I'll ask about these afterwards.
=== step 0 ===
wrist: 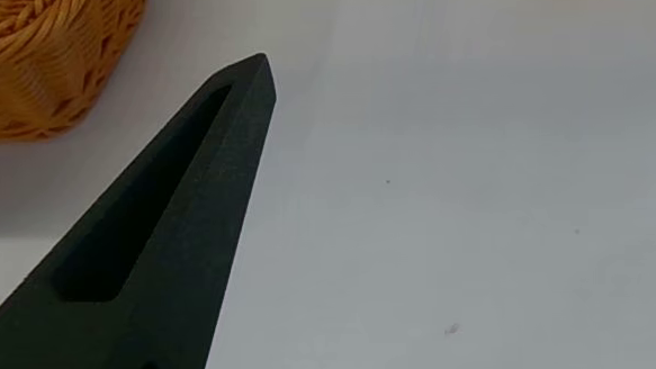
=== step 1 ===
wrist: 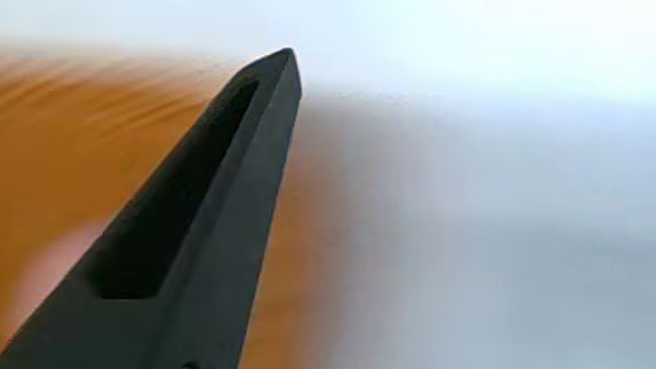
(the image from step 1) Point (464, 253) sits 0.30 m from the camera.
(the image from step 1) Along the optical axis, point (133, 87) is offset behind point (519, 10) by 0.08 m.
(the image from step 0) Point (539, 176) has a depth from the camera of 0.30 m.
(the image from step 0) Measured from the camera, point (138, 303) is 0.08 m away.
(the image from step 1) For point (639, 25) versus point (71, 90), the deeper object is point (71, 90).
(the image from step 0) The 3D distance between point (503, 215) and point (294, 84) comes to 0.12 m.
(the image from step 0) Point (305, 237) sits 0.30 m from the camera.
